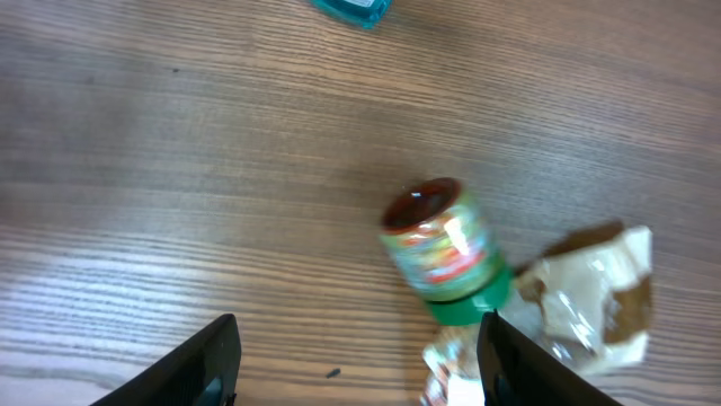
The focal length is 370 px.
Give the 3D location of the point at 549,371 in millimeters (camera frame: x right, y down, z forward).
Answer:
(33, 30, 64)

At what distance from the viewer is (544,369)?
6.5 cm

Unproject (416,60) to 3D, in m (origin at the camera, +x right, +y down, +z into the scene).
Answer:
(0.039, -0.100, 0.255)

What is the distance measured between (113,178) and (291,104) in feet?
0.432

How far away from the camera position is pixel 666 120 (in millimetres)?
294

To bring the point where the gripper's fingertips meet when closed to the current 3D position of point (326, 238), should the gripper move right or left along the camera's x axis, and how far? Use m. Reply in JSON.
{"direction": "left", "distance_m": 0.025}

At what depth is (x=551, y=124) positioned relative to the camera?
11.07 inches

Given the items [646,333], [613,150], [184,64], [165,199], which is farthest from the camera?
[646,333]

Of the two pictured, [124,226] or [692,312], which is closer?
[124,226]

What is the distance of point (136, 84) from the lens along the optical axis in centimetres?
23.5

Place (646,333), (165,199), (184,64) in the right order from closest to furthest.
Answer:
(184,64) < (165,199) < (646,333)

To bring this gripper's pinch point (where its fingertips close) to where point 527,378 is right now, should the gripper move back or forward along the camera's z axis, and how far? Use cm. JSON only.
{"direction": "back", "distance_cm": 2.8}

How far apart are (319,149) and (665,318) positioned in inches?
14.43

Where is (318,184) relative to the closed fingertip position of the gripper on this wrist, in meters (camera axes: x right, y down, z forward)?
(-0.030, -0.048, 0.173)

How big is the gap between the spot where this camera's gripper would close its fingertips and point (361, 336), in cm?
22.5

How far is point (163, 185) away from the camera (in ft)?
0.830

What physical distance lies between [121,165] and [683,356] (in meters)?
0.533

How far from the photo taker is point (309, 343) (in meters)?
0.301

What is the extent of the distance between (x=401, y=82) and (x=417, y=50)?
24 mm

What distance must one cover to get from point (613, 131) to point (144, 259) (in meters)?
0.374

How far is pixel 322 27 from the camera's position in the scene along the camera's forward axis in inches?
9.51

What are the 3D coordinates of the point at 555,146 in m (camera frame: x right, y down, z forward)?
(0.154, -0.046, 0.286)

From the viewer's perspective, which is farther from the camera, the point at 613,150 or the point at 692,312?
the point at 692,312

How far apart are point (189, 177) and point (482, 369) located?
22.9cm

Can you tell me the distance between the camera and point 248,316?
0.287 metres

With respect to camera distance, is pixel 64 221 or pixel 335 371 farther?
pixel 335 371

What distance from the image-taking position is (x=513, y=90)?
0.270 meters
